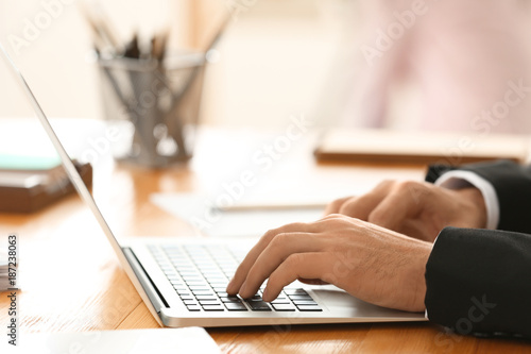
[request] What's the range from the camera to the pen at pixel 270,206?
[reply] The depth is 44.3 inches.
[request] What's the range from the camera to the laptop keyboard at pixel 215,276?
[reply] The depth is 33.9 inches.
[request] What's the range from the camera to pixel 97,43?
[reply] The depth is 50.8 inches.
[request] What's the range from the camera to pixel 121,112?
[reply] The depth is 49.5 inches.
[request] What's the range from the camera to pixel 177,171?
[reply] The depth is 50.5 inches.
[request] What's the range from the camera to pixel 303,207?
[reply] The depth is 44.4 inches.
